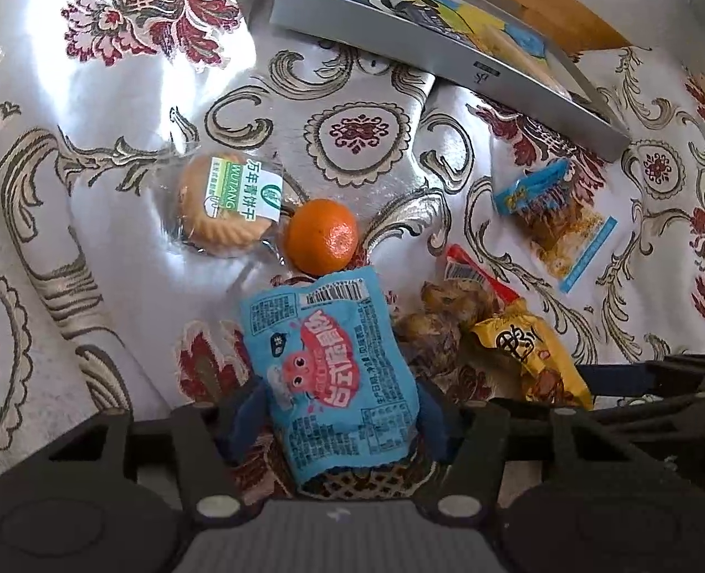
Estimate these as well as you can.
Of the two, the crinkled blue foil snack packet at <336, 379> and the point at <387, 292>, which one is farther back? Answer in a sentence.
Comparing the point at <387, 292> and the crinkled blue foil snack packet at <336, 379>, the more distant object is the point at <387, 292>.

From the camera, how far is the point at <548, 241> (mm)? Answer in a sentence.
In camera coordinates, the point at <548, 241> has a depth of 283 mm.

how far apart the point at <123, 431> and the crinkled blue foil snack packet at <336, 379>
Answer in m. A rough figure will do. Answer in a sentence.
The segment joining the point at <123, 431> and the crinkled blue foil snack packet at <336, 379> has a length of 0.08 m.

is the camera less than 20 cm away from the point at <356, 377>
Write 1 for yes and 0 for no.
1

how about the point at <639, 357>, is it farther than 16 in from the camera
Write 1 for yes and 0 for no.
0

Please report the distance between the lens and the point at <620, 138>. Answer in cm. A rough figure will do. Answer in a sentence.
The point at <620, 138> is at a depth of 32 cm.

